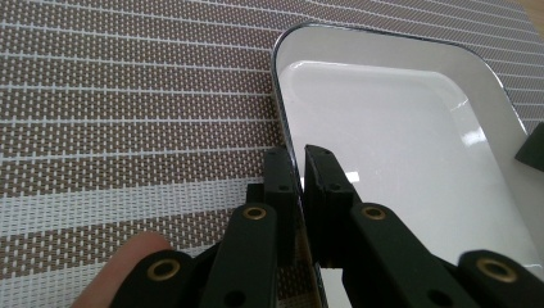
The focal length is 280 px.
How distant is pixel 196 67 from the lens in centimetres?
12.2

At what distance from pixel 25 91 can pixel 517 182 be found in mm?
238

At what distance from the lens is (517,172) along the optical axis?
158 mm

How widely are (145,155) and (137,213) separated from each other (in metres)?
0.02

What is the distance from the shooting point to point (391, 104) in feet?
0.51

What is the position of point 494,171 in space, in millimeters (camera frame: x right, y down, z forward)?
(133, 10, 164)

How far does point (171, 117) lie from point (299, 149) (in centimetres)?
5.3

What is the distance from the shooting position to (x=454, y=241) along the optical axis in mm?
130

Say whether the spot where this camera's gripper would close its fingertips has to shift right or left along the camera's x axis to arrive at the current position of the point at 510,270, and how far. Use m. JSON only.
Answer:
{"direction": "right", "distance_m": 0.036}

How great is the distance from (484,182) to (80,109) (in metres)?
0.20

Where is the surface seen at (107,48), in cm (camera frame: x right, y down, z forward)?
(-6.6, -4.3, 11.1)

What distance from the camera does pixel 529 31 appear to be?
258 millimetres

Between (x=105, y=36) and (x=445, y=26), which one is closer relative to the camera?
(x=105, y=36)

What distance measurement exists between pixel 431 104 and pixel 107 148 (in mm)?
172

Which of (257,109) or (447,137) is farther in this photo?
(447,137)

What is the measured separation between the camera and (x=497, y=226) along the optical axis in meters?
0.15

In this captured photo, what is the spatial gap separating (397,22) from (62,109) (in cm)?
19.9

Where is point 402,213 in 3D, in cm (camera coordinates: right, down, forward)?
(5.7, 2.6, 12.2)

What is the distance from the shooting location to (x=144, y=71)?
0.371 feet

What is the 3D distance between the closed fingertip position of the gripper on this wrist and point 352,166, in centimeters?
2.7

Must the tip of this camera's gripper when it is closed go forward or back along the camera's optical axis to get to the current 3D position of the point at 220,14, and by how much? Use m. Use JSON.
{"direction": "forward", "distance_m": 0.024}

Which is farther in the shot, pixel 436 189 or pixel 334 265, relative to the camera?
pixel 436 189

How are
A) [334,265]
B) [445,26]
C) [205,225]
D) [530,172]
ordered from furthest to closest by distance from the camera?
[445,26] > [530,172] > [205,225] > [334,265]

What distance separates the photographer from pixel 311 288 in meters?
0.09

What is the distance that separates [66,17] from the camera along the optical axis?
0.361ft

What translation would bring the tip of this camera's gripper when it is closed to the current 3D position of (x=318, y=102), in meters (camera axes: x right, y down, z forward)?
(0.012, -0.032, 0.017)

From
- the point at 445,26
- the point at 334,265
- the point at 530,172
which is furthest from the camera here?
the point at 445,26
